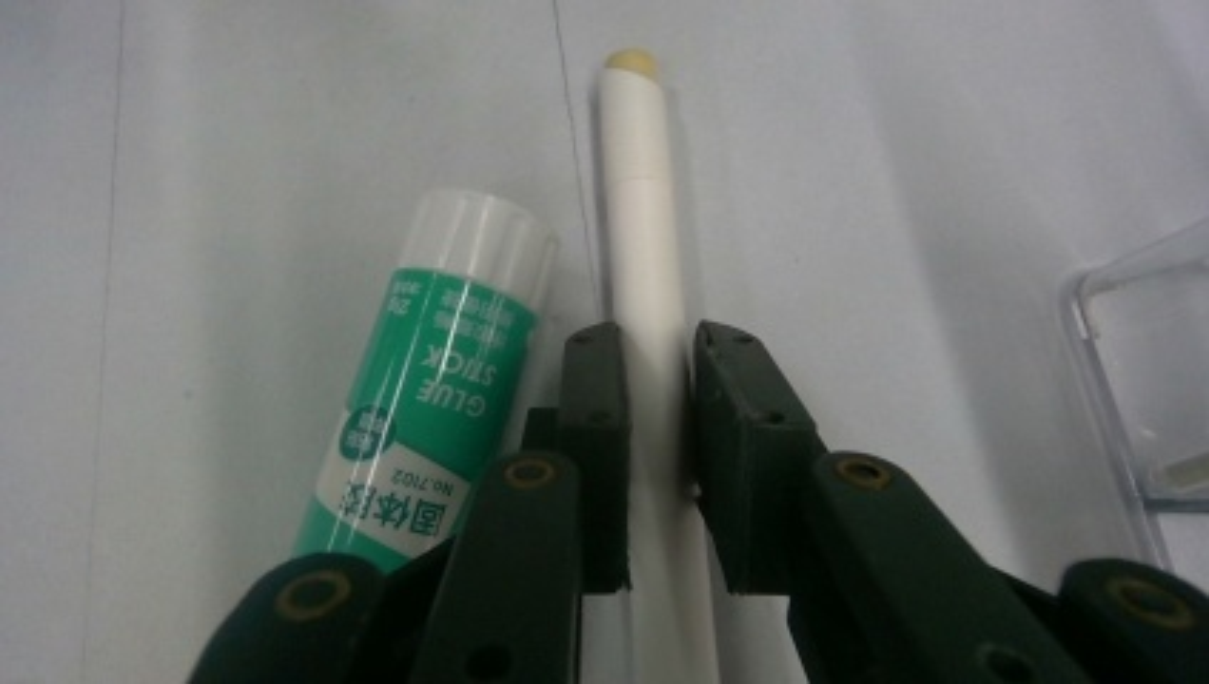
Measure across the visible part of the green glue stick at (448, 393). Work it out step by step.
Actual size: about 2.3 cm
Endpoints: (362, 363), (507, 415)
Apparent size = sqrt((507 - 362)^2 + (415 - 363)^2) = 154 px
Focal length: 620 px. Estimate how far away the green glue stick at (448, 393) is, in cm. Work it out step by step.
Distance from the camera = focal length * actual size / apparent size = 620 * 2.3 / 154 = 9.3 cm
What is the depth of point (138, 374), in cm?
11.2
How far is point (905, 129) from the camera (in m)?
0.126
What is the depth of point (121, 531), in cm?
10.6
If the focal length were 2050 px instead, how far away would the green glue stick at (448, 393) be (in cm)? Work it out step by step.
Distance from the camera = focal length * actual size / apparent size = 2050 * 2.3 / 154 = 30.6 cm
